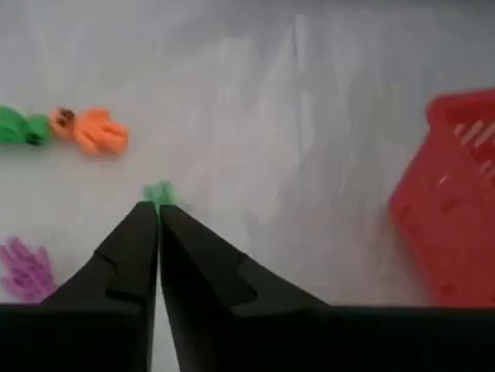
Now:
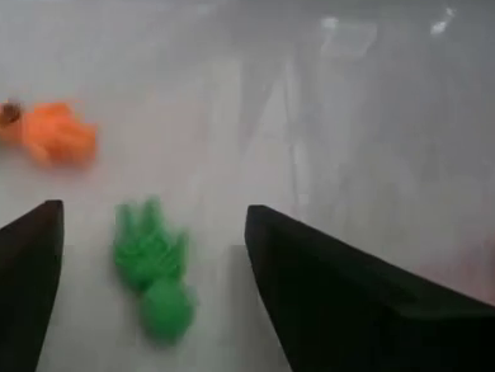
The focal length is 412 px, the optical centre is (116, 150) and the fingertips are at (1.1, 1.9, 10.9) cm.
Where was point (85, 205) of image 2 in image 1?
[122, 184]
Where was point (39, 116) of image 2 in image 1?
[88, 119]
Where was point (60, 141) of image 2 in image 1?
[103, 138]
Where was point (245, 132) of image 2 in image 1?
[240, 125]
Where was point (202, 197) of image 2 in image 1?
[207, 178]
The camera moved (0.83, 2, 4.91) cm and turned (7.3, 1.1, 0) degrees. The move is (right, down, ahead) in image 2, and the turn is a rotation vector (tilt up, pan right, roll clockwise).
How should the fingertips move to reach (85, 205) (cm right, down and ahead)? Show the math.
Match in image 1: (122, 184)
Lens distortion: small
Without the rotation = (122, 184) rotated by (-7.3, -1.1, 0) degrees = (114, 238)
Shift in y = 238 - 205 = 33 px
Pixels from centre = 238 - 150 = 88 px
Depth = (focal length · move down - pixels from centre · move ahead) / shift = (412 · 2 - 88 · 4.91) / 33 = (824 - 432.08) / 33 = 391.92 / 33 = 11.9 cm
Right of the camera = (x - centre x) · depth / focal length = (85 - 116) · 11.9 / 412 = -0.9 cm
Down from the camera = (y - centre y) · depth / focal length = (205 - 150) · 11.9 / 412 = 1.6 cm
Offset = (right, down, depth) - fingertips = (-0.9, 1.6, 11.9) - (1.1, 1.9, 10.9) = (-2.0, -0.3, 1.0) cm
Is that point where the fingertips would close? maybe
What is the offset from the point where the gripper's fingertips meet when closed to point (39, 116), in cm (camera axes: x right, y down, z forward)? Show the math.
Match in image 1: (88, 119)
Lens distortion: small
Without the rotation = (88, 119) rotated by (-7.3, -1.1, 0) degrees = (80, 172)
Shift in y = 172 - 116 = 56 px
Pixels from centre = 172 - 150 = 22 px
Depth = (focal length · move down - pixels from centre · move ahead) / shift = (412 · 2 - 22 · 4.91) / 56 = (824 - 108.02) / 56 = 715.98 / 56 = 12.8 cm
Right of the camera = (x - centre x) · depth / focal length = (39 - 116) · 12.8 / 412 = -2.4 cm
Down from the camera = (y - centre y) · depth / focal length = (116 - 150) · 12.8 / 412 = -1.1 cm
Offset = (right, down, depth) - fingertips = (-2.4, -1.1, 12.8) - (1.1, 1.9, 10.9) = (-3.5, -3.0, 1.9) cm
Is that point where the fingertips would close? no
